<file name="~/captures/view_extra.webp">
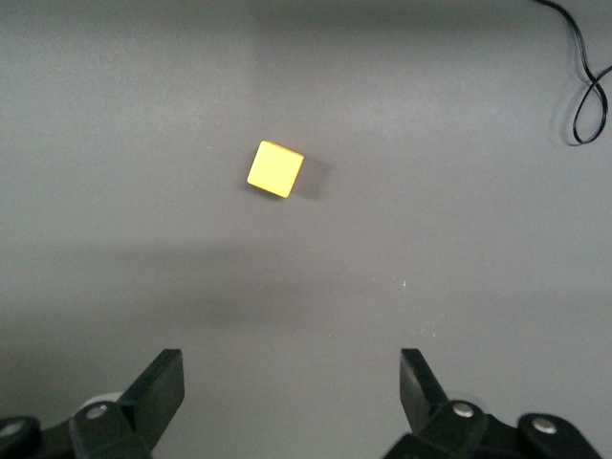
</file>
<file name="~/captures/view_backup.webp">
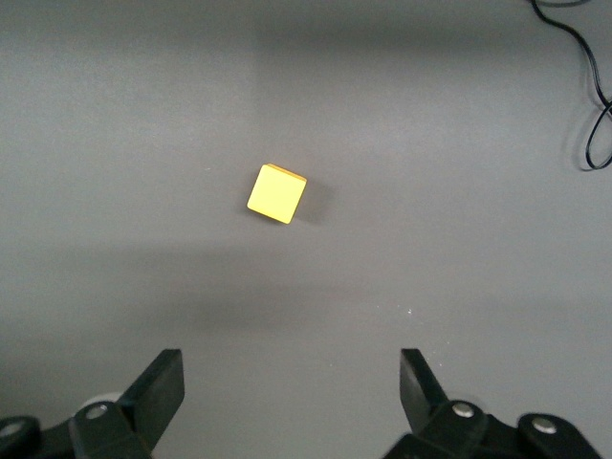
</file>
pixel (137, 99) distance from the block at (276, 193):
20.2 cm.
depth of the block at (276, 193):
40.1 cm.
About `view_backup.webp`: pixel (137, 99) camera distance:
42.9 cm.
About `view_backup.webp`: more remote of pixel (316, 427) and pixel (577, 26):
Pixel (316, 427).
